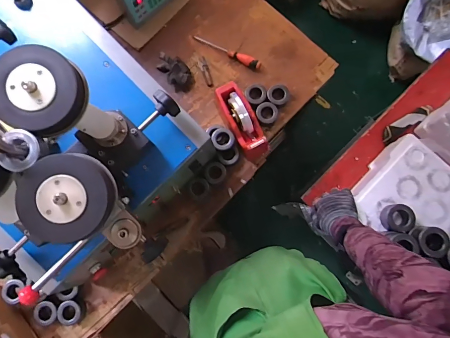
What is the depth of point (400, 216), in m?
0.691
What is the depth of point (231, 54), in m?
0.925
